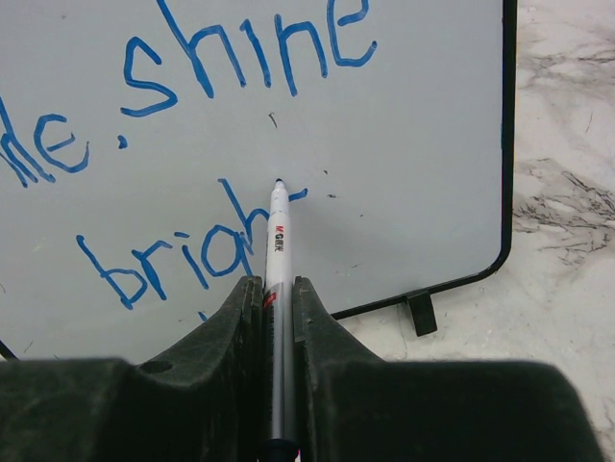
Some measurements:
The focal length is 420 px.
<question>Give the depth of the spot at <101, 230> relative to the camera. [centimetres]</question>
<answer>20.1 centimetres</answer>
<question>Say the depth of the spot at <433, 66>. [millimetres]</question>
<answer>179 millimetres</answer>
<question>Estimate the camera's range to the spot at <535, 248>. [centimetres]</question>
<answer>27.9 centimetres</answer>
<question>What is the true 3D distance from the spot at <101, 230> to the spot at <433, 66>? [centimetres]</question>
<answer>17.1 centimetres</answer>
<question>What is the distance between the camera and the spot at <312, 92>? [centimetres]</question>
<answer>17.9 centimetres</answer>
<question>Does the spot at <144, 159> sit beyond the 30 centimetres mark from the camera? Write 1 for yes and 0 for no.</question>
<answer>0</answer>
